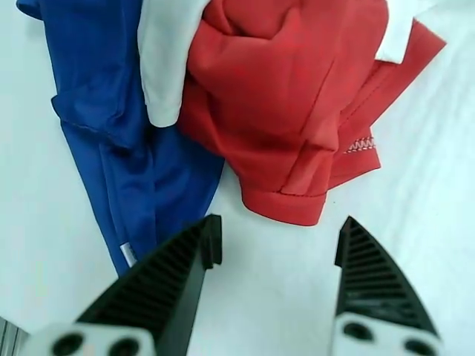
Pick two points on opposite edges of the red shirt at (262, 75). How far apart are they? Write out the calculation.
Real size ≈ 9.9 cm
Edges: (194, 39), (370, 132)
Apparent size = √((370 - 194)² + (132 - 39)²) = 199 px
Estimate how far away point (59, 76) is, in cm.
21.4
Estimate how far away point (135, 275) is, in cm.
9.5
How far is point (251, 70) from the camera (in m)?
0.129
